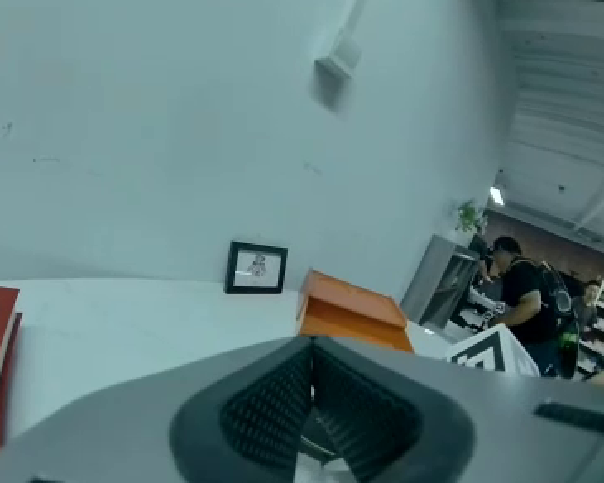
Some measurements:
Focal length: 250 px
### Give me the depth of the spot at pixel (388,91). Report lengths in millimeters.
630 mm

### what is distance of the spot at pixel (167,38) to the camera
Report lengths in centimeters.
29.9 cm

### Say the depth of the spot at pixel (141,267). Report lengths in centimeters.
43.7 cm

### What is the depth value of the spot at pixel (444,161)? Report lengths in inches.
39.8 in

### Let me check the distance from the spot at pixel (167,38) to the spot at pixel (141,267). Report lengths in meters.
0.411 m

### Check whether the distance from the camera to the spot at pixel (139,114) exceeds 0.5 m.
nope

